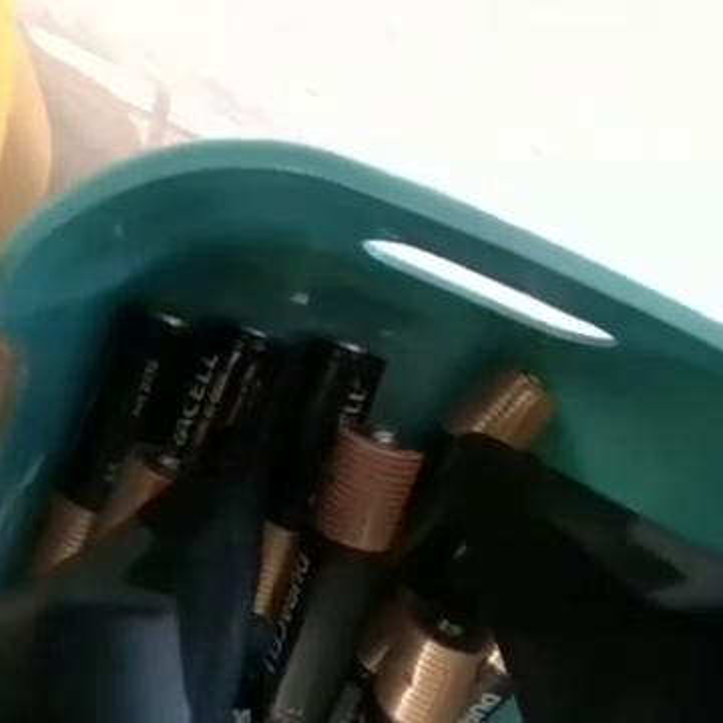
how far left-right is the green tray at <707, 434> relative to the hand
Measure in centimeters. No need to be exact. Say it as you would aloud.
Answer:
right: four centimetres
To aim the TCP right at the green tray at <707, 434>, is that up or down in the image?
Answer:
up
